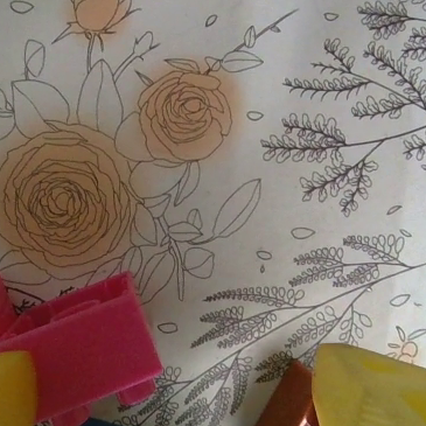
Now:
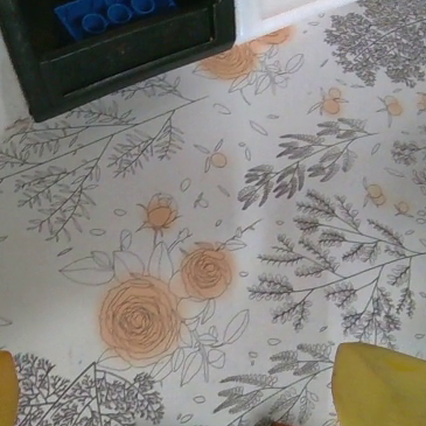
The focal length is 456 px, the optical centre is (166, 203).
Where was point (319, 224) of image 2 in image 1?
[407, 18]
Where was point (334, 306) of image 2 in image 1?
[419, 169]
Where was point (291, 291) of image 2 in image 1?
[341, 144]
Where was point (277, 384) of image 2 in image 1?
[303, 302]
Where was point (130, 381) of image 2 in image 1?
[49, 301]
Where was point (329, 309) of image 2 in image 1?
[409, 176]
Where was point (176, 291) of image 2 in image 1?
[129, 149]
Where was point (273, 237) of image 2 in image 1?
[316, 45]
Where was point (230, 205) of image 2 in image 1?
out of view
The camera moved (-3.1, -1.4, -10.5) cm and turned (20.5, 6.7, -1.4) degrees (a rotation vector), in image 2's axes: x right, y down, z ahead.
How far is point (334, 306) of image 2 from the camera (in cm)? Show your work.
In image 1: (419, 169)
Lens distortion: small
Without the rotation = (419, 169) rotated by (-20.5, -6.7, 1.4) degrees = (360, 339)
Parallax in y = 339 - 306 = 33 px
Pixels from centre = 339 - 203 = 136 px
Depth = (focal length * move down - pixels from centre * move ahead) / parallax = (456 * (-1.4) - 136 * (-10.5)) / 33 = (-638.4 - (-1428)) / 33 = 789.6 / 33 = 23.9 cm
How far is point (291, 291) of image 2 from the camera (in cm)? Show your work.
In image 1: (341, 144)
Lens distortion: small
Without the rotation = (341, 144) rotated by (-20.5, -6.7, 1.4) degrees = (284, 312)
Parallax in y = 312 - 291 = 21 px
Pixels from centre = 312 - 203 = 109 px
Depth = (focal length * move down - pixels from centre * move ahead) / parallax = (456 * (-1.4) - 109 * (-10.5)) / 21 = (-638.4 - (-1144.5)) / 21 = 506.1 / 21 = 24.1 cm
